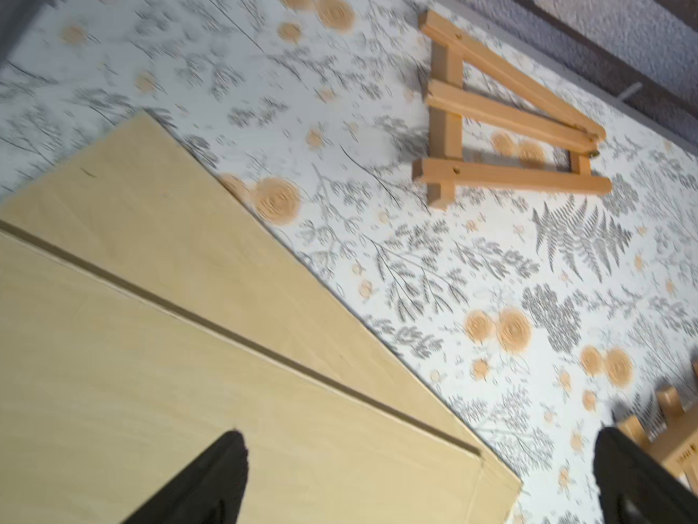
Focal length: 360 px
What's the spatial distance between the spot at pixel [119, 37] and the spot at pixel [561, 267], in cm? 46.9 centimetres
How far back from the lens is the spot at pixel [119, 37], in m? 0.328 metres
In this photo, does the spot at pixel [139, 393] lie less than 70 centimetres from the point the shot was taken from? yes
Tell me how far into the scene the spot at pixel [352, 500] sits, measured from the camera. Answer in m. 0.294 metres
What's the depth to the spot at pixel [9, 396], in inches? 10.7 inches
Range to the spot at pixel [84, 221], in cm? 29.5 centimetres
